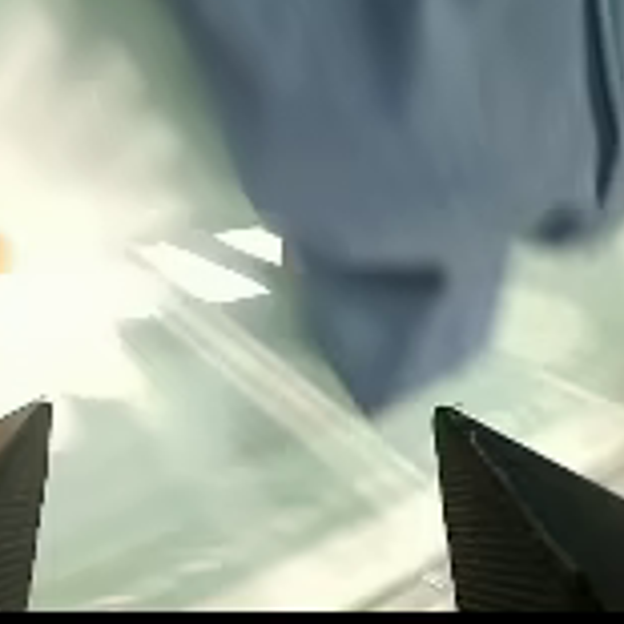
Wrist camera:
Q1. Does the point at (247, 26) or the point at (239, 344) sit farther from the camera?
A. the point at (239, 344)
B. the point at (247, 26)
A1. A

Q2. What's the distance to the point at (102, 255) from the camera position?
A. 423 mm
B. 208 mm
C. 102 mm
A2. B

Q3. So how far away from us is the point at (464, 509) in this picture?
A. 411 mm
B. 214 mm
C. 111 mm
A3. C

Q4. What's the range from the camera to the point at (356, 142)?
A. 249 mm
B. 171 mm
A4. A

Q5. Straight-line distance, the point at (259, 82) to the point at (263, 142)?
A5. 15 mm.

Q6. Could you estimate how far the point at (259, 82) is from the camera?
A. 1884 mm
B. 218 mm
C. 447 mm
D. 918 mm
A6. B

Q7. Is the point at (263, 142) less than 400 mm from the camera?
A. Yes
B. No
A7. A

